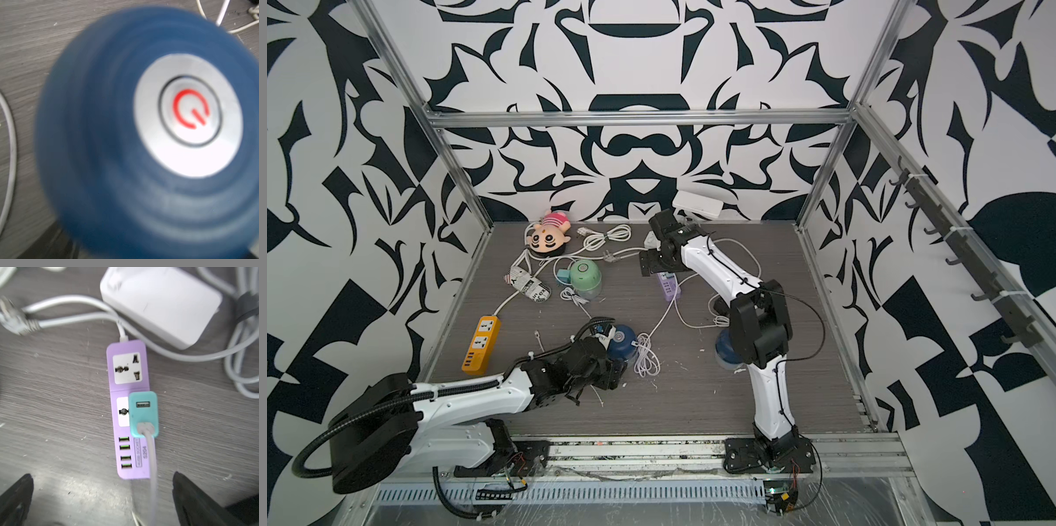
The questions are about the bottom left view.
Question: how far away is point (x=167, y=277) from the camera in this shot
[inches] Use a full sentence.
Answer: The camera sees point (x=167, y=277) at a depth of 7.6 in.

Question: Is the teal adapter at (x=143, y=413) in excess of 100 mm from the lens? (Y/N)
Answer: Y

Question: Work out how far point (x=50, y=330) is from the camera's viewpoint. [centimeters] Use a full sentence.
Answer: The distance between the lens and point (x=50, y=330) is 21.0 cm.

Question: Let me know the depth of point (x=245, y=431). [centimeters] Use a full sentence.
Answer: Seen from the camera, point (x=245, y=431) lies at a depth of 22.3 cm.

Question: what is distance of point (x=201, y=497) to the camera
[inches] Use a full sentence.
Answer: In camera coordinates, point (x=201, y=497) has a depth of 3.1 in.

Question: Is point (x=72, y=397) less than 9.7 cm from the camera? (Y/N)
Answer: N

